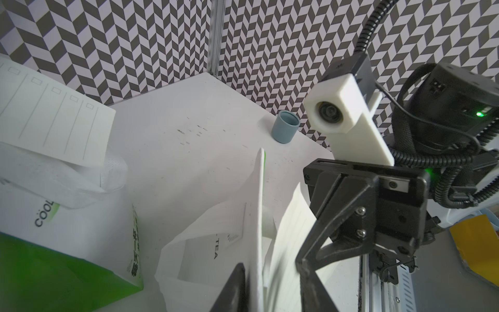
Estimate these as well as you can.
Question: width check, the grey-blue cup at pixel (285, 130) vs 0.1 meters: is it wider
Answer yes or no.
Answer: no

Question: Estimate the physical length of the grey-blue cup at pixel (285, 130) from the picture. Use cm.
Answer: roughly 10.3 centimeters

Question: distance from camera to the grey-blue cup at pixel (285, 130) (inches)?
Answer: roughly 21.1 inches

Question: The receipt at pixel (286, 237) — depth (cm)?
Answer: roughly 11.6 centimeters

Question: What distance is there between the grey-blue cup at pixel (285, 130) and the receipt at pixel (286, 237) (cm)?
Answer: roughly 44.8 centimeters

